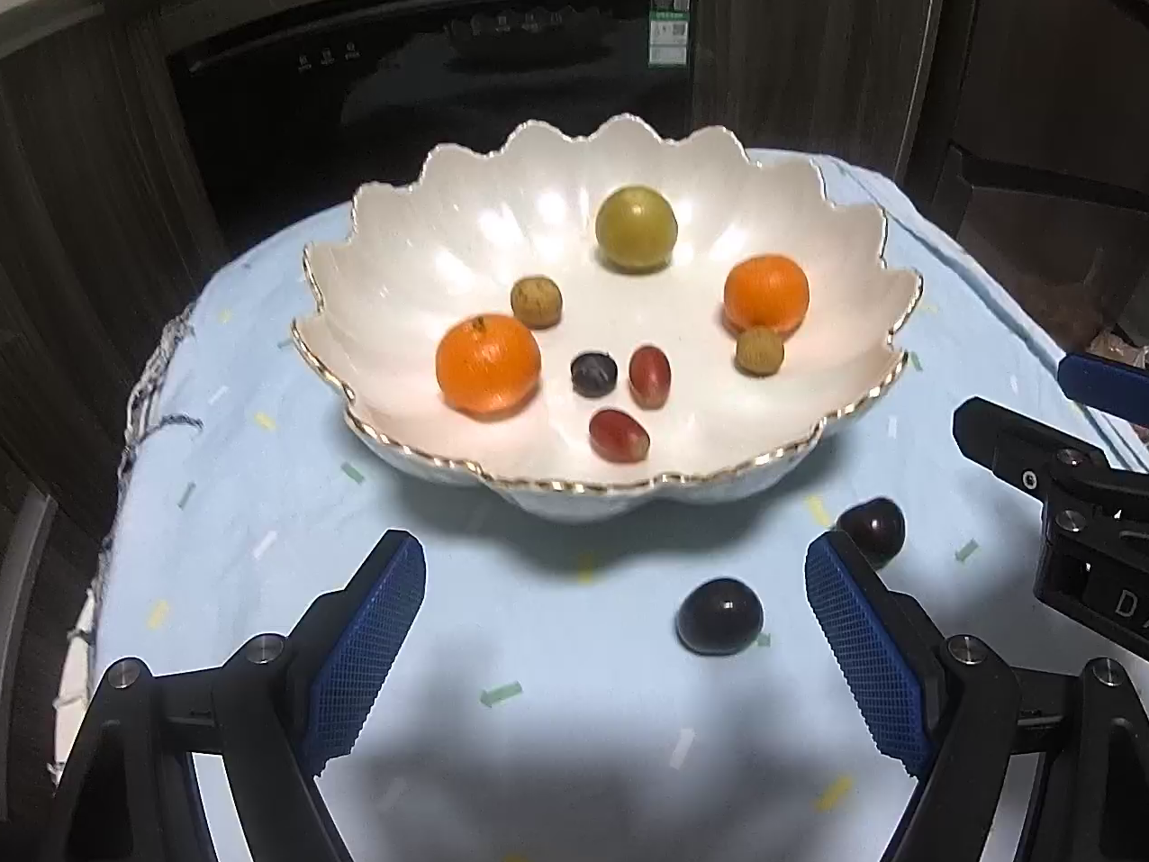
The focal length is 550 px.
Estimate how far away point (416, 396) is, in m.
0.235
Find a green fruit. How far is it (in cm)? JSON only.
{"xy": [633, 221], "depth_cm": 29.1}
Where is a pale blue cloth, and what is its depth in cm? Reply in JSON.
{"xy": [243, 517], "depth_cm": 20.1}
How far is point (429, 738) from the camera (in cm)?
14.8
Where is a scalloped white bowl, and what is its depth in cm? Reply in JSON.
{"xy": [438, 249], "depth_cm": 29.8}
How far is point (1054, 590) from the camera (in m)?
0.078
